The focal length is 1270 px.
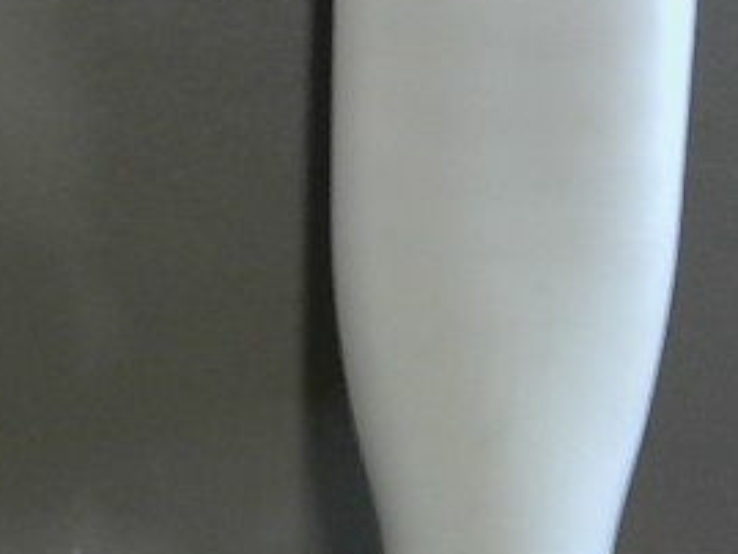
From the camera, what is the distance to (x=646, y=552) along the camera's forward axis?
0.206 meters

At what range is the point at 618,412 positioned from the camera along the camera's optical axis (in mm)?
152

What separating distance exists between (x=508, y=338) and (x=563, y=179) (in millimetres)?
19

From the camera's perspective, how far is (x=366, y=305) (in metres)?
0.153

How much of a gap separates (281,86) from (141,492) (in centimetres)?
6.7

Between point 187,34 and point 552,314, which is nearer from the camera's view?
point 552,314

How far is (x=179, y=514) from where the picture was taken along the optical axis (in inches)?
8.00

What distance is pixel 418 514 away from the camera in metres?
0.152

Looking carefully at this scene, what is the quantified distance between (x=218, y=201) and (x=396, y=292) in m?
0.054

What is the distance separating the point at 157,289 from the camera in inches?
7.75

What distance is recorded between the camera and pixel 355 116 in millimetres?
152

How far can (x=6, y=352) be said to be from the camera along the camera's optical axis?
7.81 inches

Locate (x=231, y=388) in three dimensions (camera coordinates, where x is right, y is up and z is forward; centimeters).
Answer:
(-2.1, -1.7, 20.0)

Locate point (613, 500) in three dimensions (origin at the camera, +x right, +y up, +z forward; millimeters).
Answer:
(29, -27, 155)

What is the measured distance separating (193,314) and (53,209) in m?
0.027

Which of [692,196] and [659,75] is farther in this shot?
[692,196]

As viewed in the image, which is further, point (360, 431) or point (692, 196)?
point (692, 196)

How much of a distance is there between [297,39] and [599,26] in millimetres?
61

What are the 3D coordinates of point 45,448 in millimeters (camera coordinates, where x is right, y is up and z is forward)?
(-50, -26, 201)

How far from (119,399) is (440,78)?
0.273 feet

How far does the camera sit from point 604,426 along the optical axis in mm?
151
